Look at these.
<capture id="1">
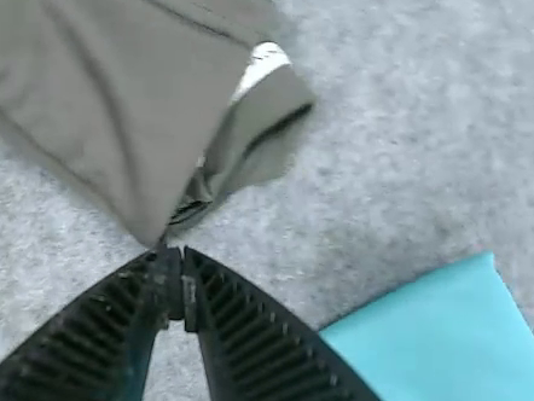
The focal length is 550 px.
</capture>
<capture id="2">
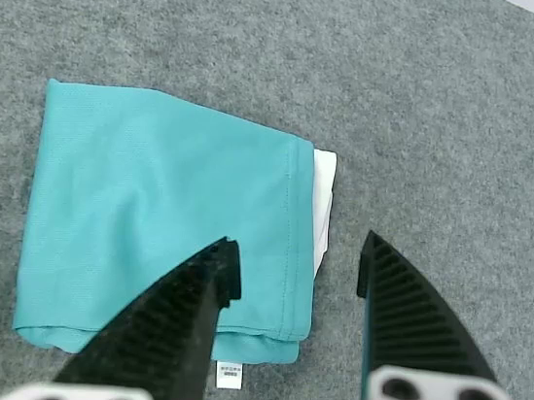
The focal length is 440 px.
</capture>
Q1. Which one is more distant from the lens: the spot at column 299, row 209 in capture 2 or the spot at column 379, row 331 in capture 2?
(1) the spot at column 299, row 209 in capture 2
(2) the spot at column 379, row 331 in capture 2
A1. (1)

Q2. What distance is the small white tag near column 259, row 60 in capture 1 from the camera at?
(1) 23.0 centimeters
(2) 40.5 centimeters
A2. (1)

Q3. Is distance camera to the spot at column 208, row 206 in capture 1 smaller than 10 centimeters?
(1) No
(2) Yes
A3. (1)

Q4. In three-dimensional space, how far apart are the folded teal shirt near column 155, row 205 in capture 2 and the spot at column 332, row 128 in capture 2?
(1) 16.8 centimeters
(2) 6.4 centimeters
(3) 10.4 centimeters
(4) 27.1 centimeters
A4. (1)

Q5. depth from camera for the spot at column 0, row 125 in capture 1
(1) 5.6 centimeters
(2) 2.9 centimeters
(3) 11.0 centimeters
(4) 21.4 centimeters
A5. (4)

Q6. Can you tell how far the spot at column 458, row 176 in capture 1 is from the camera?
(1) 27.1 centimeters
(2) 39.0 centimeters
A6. (1)

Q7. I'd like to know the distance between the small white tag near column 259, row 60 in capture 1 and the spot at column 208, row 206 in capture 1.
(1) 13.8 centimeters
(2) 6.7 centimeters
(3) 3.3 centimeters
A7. (2)

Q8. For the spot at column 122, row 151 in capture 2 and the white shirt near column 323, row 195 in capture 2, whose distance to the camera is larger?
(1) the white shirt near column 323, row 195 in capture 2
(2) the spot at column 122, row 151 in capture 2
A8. (1)

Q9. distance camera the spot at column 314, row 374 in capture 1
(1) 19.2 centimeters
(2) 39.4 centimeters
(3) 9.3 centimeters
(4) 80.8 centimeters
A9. (3)

